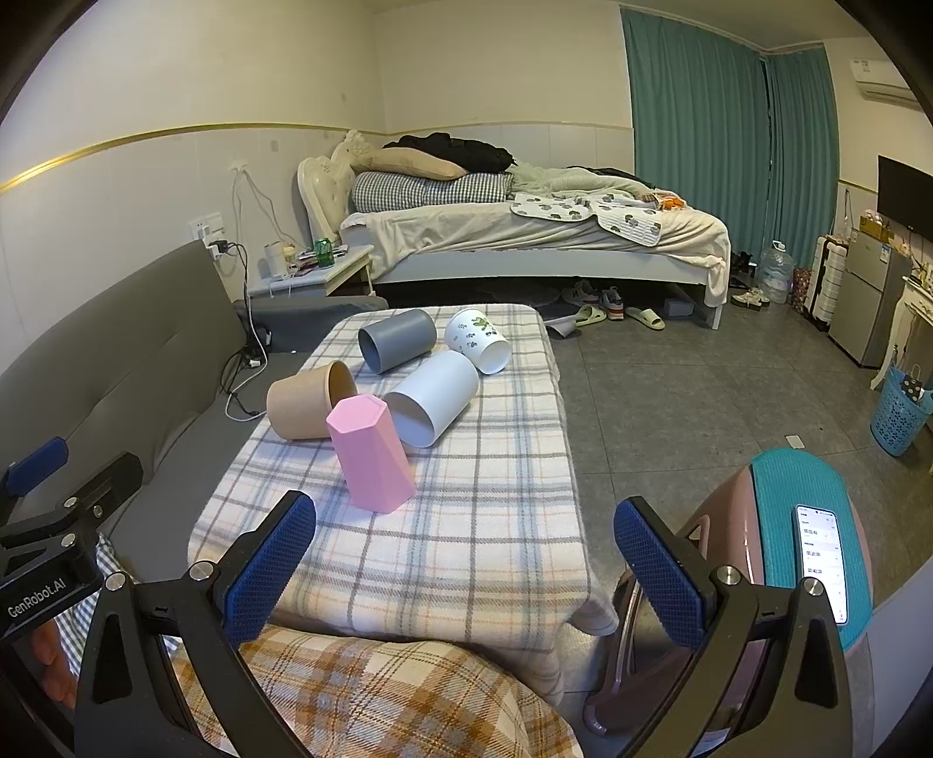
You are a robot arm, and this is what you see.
If you set aside whichever of the pink hexagonal cup seen at (377,472) and the dark grey cup seen at (393,340) is farther from the camera, is the dark grey cup seen at (393,340) what remains?
Options: yes | no
=> no
Scanning upward from the bottom edge of the image, which of the pink hexagonal cup seen at (377,472) or the dark grey cup seen at (393,340) do you hit first?
Options: the pink hexagonal cup | the dark grey cup
=> the pink hexagonal cup
If the only one of the pink hexagonal cup seen at (377,472) and the dark grey cup seen at (393,340) left unmoved is the one nearest the lens, is the dark grey cup seen at (393,340) left unmoved?
Options: no | yes
=> no
